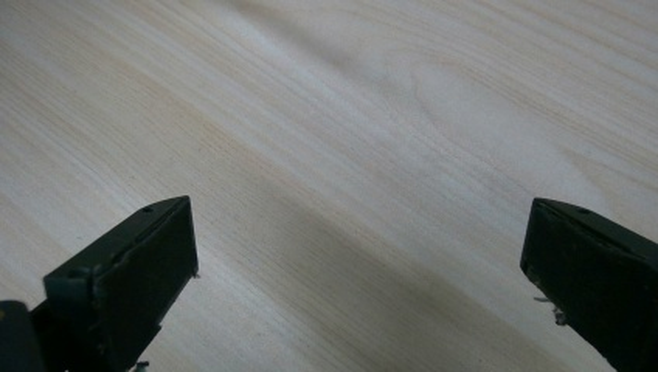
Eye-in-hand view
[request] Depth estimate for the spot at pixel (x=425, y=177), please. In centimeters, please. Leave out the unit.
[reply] 13.8
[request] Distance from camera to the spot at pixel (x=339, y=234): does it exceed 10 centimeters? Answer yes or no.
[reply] yes
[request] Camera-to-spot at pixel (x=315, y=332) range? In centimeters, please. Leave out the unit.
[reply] 12.9
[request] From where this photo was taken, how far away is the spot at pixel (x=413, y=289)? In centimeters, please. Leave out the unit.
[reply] 13.0
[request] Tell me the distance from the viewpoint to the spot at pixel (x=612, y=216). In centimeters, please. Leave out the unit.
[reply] 13.0
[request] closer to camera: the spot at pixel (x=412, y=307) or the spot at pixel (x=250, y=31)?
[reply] spot at pixel (x=412, y=307)
